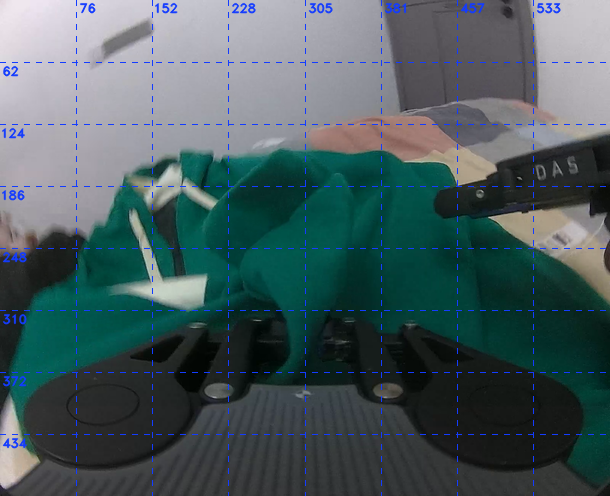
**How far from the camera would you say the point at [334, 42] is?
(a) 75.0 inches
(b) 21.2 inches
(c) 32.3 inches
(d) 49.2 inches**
(d)

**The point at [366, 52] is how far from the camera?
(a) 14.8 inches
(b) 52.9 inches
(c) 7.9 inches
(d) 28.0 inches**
(b)

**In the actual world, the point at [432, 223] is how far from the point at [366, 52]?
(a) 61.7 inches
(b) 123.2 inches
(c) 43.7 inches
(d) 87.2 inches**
(a)

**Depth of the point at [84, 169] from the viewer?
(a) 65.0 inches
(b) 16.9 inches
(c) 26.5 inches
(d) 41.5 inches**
(d)

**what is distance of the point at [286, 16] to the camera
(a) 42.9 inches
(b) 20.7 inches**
(a)

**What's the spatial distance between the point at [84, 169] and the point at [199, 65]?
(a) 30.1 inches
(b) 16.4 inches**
(a)

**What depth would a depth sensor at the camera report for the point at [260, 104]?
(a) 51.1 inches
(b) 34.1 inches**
(a)

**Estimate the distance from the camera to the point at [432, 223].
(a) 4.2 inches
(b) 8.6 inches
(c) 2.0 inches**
(b)

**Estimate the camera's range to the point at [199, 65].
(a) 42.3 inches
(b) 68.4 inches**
(a)

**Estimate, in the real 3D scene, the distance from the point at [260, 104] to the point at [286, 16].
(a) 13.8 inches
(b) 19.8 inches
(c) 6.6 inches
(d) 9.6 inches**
(b)

